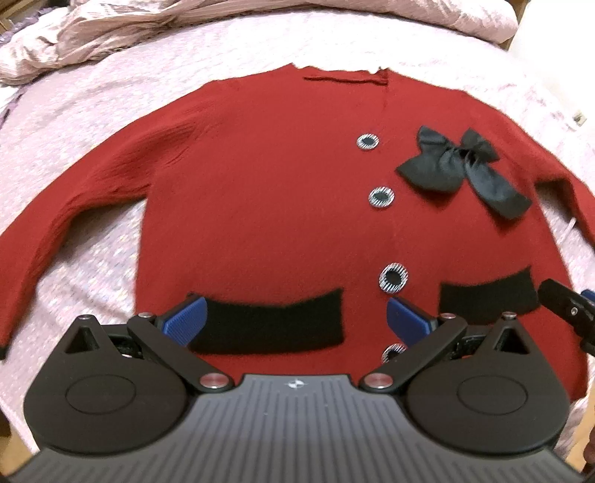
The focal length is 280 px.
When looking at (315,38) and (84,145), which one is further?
(315,38)

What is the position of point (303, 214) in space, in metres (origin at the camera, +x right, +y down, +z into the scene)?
(0.005, -0.015, 0.231)

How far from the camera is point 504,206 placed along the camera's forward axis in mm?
234

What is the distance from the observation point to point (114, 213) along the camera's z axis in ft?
0.759

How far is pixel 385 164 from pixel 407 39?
1.445ft

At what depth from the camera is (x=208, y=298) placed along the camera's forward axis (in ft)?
0.661

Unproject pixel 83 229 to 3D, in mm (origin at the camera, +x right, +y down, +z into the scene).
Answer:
(-217, -4, 220)

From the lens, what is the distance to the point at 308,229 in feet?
0.742

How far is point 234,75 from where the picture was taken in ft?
1.179

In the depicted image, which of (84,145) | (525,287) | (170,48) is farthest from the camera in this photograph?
(170,48)

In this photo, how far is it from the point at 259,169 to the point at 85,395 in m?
0.233

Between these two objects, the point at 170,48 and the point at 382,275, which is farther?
the point at 170,48

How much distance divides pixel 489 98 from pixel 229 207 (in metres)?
0.483

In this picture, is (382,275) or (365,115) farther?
(365,115)

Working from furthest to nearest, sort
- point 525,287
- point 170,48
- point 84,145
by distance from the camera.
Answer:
point 170,48 > point 84,145 > point 525,287

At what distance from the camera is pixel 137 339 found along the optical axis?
7.6 centimetres

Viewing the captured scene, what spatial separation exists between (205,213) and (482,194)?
27.9cm

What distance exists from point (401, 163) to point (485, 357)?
0.781 feet

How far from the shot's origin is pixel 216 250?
0.215m

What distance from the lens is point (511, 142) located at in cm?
28.1

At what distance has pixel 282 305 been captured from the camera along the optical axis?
206 millimetres

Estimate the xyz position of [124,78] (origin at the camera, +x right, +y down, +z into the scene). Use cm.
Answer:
(-30.8, -27.4, 36.4)

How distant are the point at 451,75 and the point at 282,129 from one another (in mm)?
370
